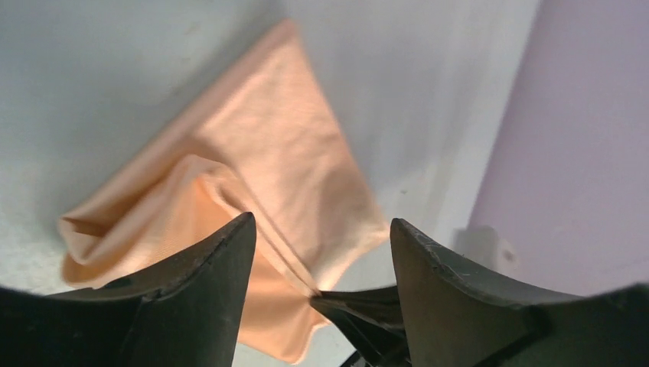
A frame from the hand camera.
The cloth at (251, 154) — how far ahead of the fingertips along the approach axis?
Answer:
Roughly 57 millimetres.
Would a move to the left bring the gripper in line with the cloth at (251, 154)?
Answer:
Yes.
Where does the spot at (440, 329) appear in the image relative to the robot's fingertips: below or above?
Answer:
Below.
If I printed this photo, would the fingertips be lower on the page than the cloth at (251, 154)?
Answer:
Yes.
